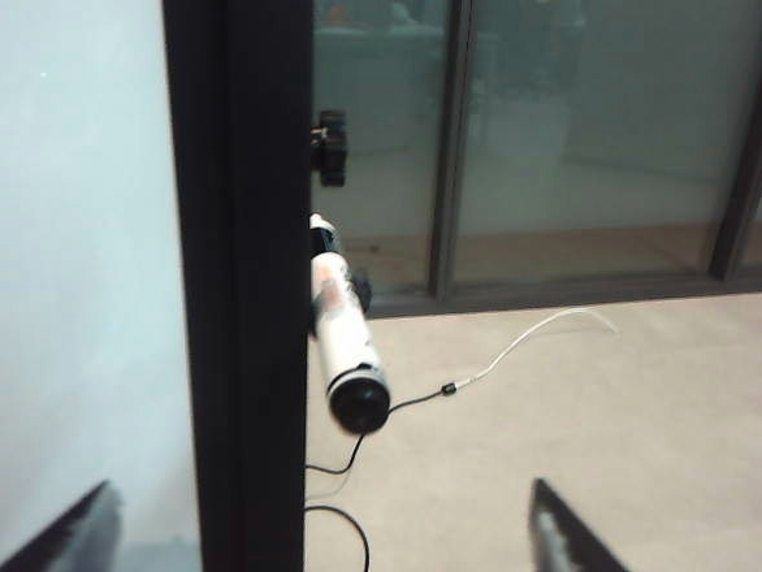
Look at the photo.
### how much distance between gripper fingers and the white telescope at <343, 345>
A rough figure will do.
6cm from the fingertips.

